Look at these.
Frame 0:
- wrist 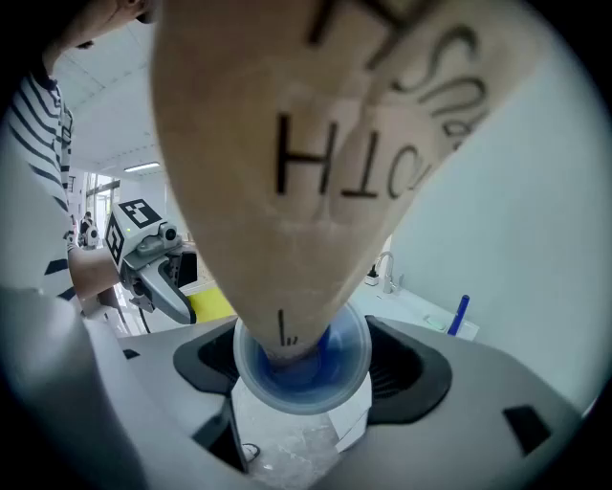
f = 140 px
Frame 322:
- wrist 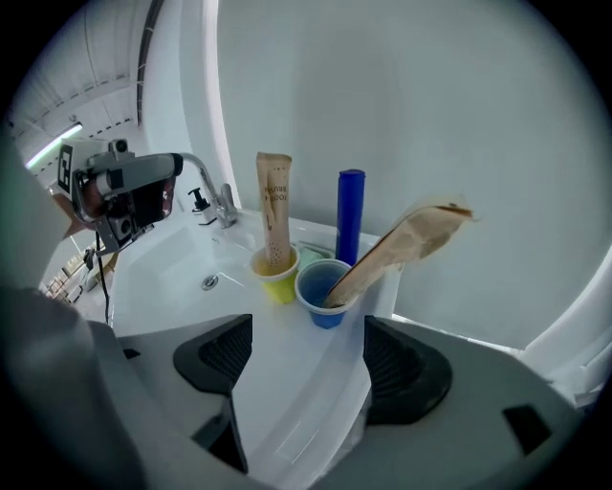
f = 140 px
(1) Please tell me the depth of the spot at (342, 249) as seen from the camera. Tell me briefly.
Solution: 184 mm from the camera.
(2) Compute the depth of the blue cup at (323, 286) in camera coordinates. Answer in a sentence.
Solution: That's 201 mm.
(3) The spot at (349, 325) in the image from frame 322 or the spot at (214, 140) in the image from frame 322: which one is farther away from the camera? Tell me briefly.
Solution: the spot at (214, 140) in the image from frame 322
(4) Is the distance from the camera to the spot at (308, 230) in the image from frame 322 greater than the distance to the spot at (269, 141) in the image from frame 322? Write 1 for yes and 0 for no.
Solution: 0
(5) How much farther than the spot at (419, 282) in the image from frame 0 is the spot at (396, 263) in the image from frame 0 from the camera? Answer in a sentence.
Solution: Depth difference is 171 mm.
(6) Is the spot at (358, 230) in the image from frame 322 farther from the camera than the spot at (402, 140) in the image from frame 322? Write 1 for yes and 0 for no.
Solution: 0
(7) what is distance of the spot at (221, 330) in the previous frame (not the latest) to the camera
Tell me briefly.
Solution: Roughly 70 mm.
